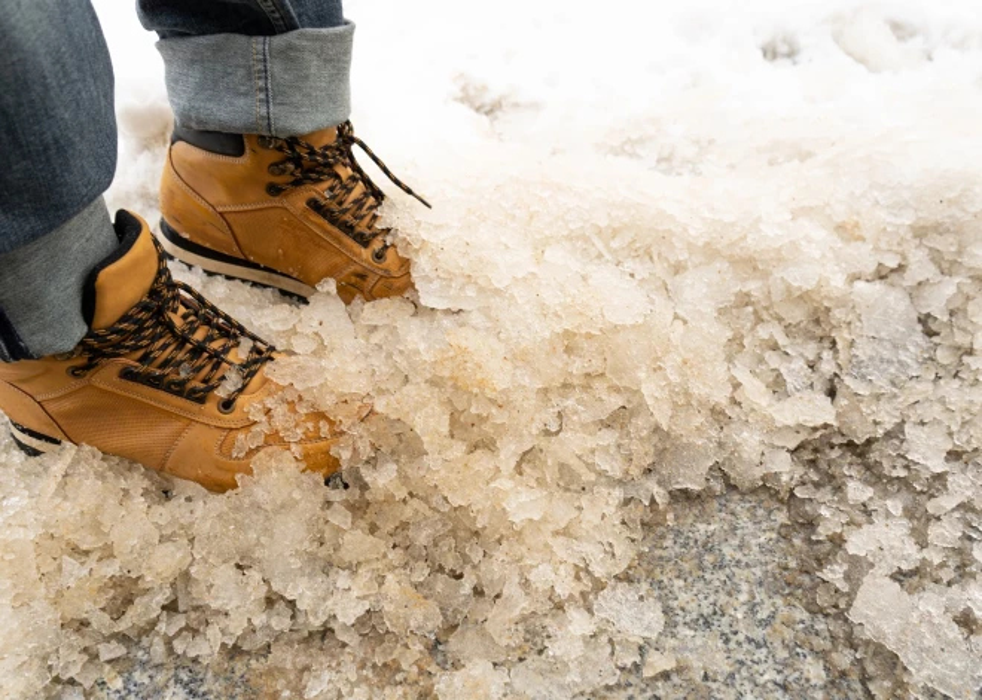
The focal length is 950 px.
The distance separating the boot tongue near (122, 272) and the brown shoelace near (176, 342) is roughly 91mm.
